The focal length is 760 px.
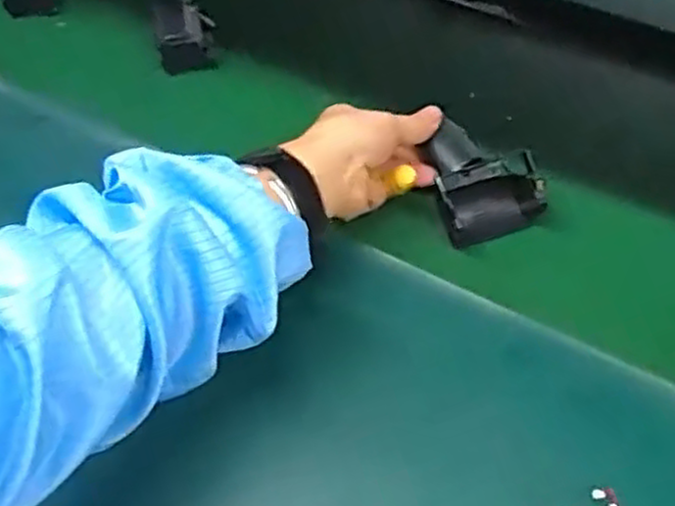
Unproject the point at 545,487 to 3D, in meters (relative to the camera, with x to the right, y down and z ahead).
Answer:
(0.115, 0.129, 0.427)

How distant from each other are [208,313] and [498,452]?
0.185 meters

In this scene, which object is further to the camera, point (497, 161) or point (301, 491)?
point (497, 161)

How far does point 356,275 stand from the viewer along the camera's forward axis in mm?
513

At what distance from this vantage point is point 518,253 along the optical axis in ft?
1.758

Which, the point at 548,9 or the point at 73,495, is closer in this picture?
the point at 73,495

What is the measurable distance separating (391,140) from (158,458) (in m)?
0.254

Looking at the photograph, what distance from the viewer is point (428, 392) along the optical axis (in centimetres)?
46.9

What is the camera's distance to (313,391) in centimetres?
47.4

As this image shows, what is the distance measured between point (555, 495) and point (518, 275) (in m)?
0.161

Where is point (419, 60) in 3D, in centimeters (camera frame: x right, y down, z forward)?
(8.0, -18.9, 72.7)

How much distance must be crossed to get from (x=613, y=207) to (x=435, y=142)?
13.6 centimetres

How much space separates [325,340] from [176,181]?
150mm

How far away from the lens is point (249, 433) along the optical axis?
1.524ft

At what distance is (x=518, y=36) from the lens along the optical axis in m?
0.701

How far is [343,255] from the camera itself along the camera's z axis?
51.8 cm

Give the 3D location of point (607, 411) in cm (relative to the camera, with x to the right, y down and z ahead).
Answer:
(15.7, 9.1, 44.5)

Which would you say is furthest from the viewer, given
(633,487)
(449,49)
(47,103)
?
(449,49)

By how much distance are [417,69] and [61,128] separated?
1.096 ft

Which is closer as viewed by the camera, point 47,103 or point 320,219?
point 320,219

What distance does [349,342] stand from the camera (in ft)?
1.606

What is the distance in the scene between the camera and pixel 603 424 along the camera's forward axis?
1.449 ft

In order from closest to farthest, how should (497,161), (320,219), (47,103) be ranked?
(320,219), (497,161), (47,103)
